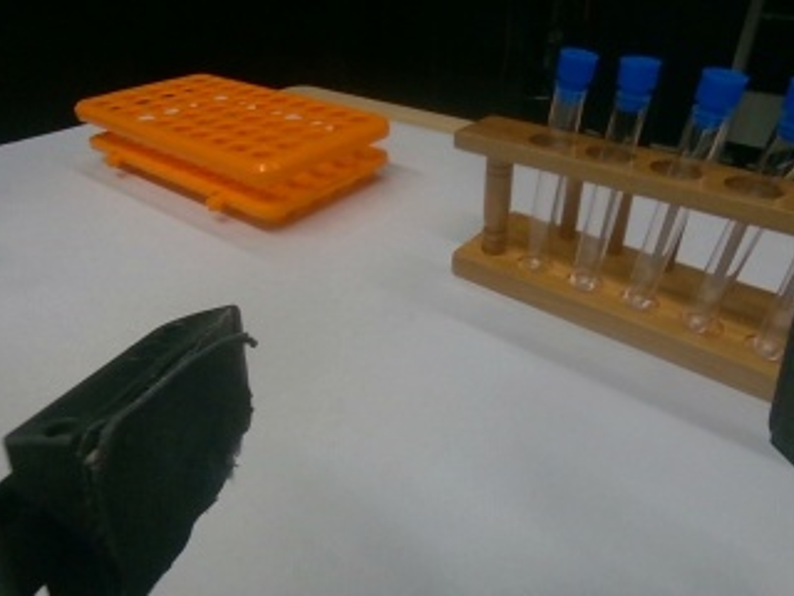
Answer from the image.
The test tube seen at (638, 68) is how far from the camera? Tell me briefly.
Looks like 217mm.
30mm of clearance, enough for the blue cap seen at (723, 83)? Answer yes or no.
yes
Is it the blue cap seen at (723, 83) or the orange rack seen at (259, 147) that's closer to the camera? Tell me briefly.
Looks like the blue cap.
